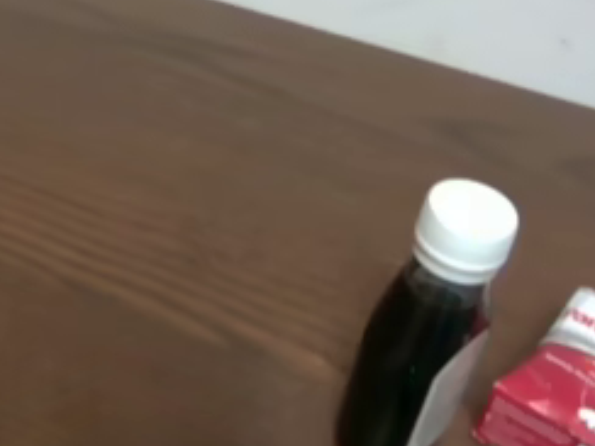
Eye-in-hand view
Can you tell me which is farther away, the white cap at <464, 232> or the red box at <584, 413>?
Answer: The red box.
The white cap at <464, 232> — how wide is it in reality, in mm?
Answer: 29 mm.
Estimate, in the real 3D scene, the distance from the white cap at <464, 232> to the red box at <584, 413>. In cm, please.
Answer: 10.1 cm.
